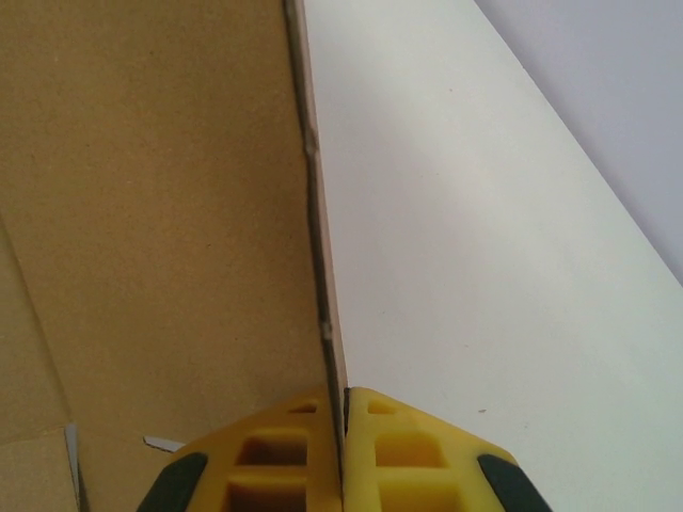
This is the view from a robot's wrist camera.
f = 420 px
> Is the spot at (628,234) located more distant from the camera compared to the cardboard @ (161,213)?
yes
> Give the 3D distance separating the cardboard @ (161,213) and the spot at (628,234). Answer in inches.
~16.0in
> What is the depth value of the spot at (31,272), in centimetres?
The depth is 13.8cm.
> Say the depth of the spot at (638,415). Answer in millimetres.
Close to 312mm.
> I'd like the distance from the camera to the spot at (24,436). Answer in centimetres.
Estimated at 14.3cm.
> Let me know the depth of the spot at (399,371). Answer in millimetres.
Close to 223mm.
